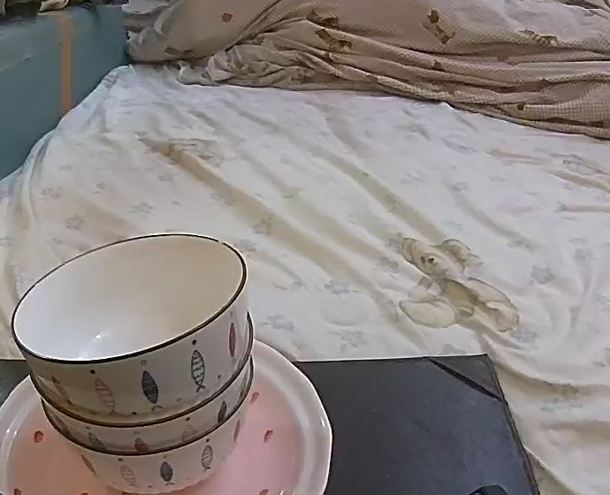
Query: The spot at pixel <285, 327> — depth?
Result: The camera is 43.7 cm from the spot at pixel <285, 327>.
Query: Along the optical axis, what's the offset from the spot at pixel <369, 233> to the spot at pixel <397, 163>?
Result: My estimate is 14.0 cm.
Query: Which one's further back, the spot at pixel <510, 332> or the spot at pixel <29, 317>?
Result: The spot at pixel <510, 332>, I'd say.
